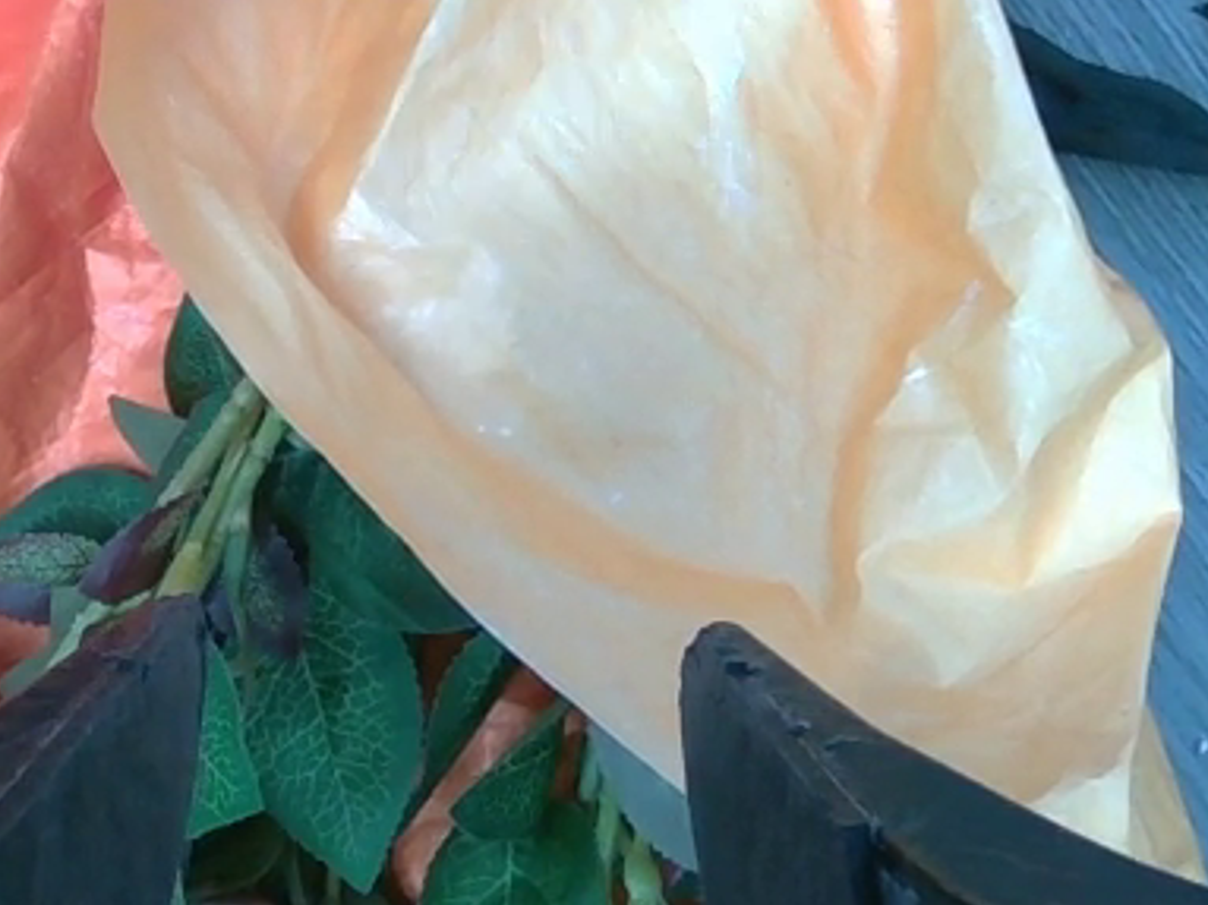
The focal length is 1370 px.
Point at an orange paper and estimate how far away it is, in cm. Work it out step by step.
Position in the image: (569, 121)
Edge pixels: (220, 326), (1111, 280)
Apparent size = √((1111 − 220)² + (326 − 280)²) = 892 px
Real size ≈ 12.9 cm
Depth = focal length × real size ÷ apparent size = 1370 × 12.9 ÷ 892 = 19.8 cm
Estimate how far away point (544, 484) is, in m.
0.208
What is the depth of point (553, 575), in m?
0.199
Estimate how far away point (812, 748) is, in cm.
10.2
